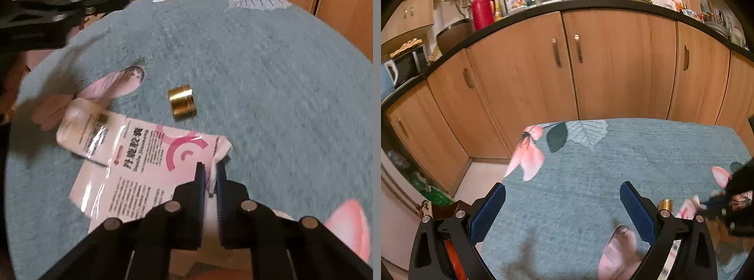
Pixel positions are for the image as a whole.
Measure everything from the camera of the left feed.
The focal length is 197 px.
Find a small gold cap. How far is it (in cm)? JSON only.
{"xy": [182, 101], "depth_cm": 14.5}
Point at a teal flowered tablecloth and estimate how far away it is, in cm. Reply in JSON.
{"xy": [274, 65], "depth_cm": 17.5}
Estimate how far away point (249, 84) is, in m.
0.17
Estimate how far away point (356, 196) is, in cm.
10.8
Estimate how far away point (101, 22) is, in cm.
24.9
